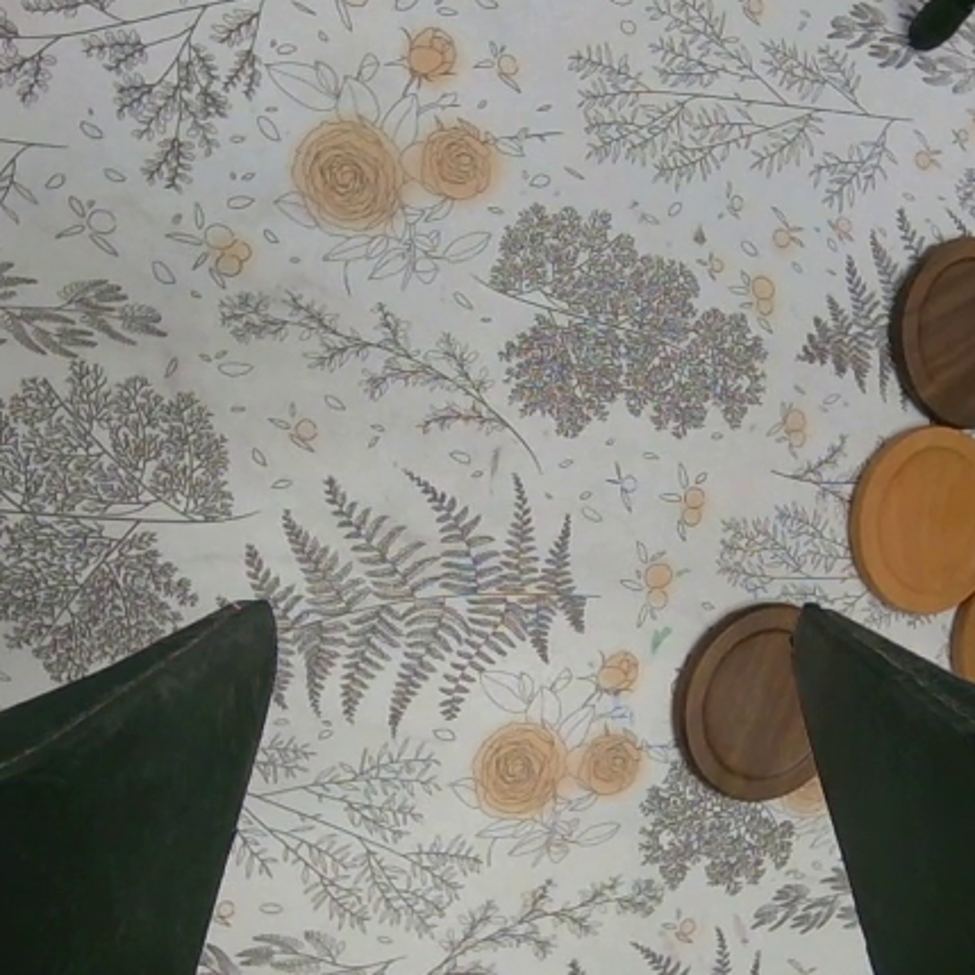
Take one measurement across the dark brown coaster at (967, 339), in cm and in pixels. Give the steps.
Real size ≈ 8.9 cm
Edge pixels: (968, 237), (968, 428)
Size in pixels = 428 − 237 = 191 px
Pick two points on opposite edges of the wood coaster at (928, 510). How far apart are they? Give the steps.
Real size ≈ 8.8 cm
Edge pixels: (927, 428), (927, 612)
Size in pixels = 612 − 428 = 184 px
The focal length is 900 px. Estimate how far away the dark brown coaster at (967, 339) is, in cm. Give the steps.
Depth = focal length × real size / size in pixels = 900 × 8.9 / 191 = 41.9 cm
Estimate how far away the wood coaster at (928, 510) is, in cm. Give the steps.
Depth = focal length × real size / size in pixels = 900 × 8.8 / 184 = 43.0 cm
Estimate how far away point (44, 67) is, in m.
0.284
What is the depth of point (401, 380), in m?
0.333
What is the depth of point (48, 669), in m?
0.299
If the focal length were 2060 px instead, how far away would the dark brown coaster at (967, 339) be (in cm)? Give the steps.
Depth = focal length × real size / size in pixels = 2060 × 8.9 / 191 = 96.0 cm
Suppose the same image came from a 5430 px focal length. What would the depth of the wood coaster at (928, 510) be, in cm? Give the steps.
Depth = focal length × real size / size in pixels = 5430 × 8.8 / 184 = 259.7 cm
